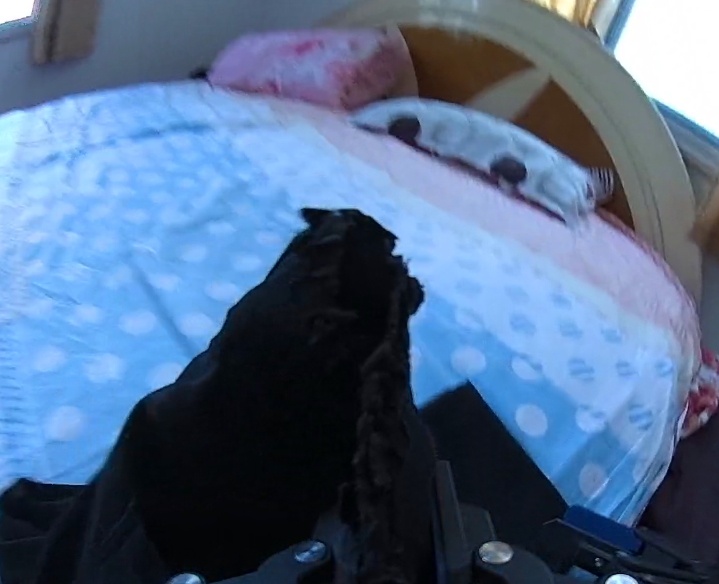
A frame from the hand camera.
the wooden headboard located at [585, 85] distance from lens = 90.6 centimetres
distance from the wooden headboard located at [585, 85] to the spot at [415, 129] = 51.4 centimetres
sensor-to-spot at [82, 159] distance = 56.4 centimetres
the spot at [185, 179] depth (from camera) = 53.9 centimetres
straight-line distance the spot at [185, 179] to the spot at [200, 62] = 186.9 centimetres
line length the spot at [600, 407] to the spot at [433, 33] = 134.5 centimetres
